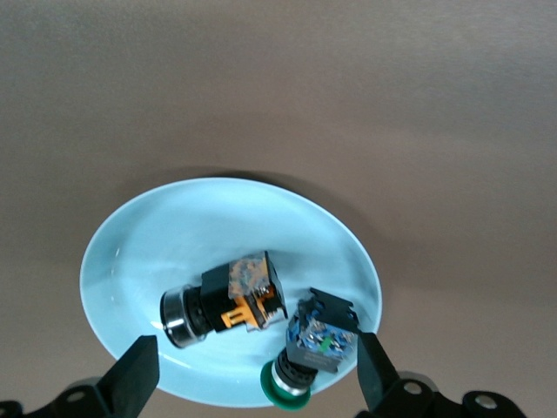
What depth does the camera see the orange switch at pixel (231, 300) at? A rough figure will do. About 18 cm.
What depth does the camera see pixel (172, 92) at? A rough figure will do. About 17 cm.
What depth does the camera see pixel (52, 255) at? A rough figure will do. About 22 cm.
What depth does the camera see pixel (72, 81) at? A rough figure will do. About 17 cm.
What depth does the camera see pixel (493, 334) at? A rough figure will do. About 24 cm.
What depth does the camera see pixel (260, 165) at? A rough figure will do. About 19 cm.
